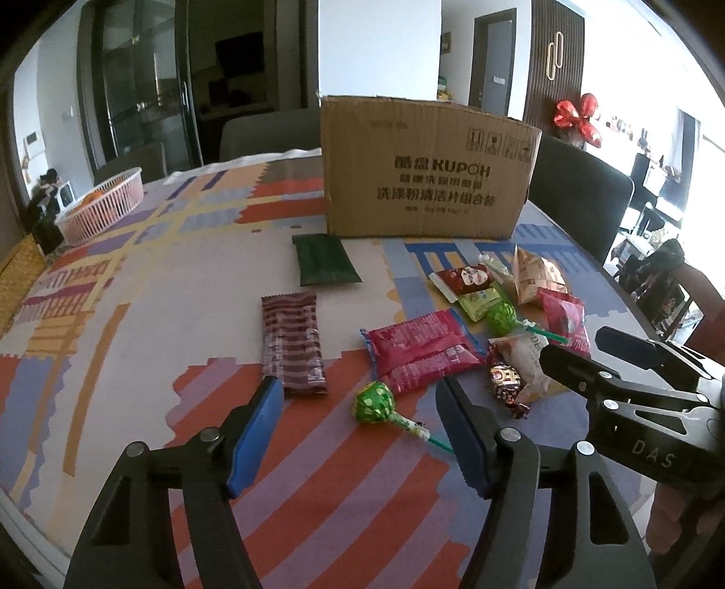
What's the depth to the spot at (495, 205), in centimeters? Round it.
27 cm

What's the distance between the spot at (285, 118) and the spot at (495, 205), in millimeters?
695 mm

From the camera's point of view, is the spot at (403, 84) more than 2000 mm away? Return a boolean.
false

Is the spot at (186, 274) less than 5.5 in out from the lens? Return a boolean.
false

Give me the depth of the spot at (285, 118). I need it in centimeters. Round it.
66 cm

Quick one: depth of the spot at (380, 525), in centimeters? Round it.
11 cm

